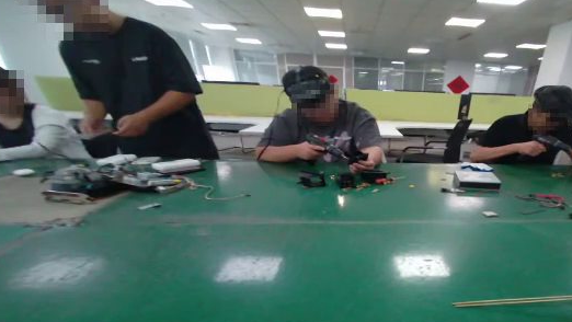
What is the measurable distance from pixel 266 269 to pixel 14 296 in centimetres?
37.2

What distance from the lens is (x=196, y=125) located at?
1828 mm

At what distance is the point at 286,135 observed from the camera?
1740 mm

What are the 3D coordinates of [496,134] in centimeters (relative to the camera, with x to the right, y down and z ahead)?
(102.1, -20.8, 156.8)

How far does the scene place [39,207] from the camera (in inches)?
44.64

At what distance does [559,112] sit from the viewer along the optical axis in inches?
51.35

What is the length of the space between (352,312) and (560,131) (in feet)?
4.87

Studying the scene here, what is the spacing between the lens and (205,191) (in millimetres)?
1218

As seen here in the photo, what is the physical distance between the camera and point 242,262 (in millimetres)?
671

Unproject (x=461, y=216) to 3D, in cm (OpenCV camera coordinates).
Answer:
(45.9, 18.3, 82.6)

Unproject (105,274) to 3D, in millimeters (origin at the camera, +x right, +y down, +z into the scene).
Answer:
(-310, 272, 691)

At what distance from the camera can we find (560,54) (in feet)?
16.79

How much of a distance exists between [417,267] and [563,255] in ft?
1.08

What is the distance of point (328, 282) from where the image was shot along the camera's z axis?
0.56 meters

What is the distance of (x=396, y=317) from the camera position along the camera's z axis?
16.98 inches
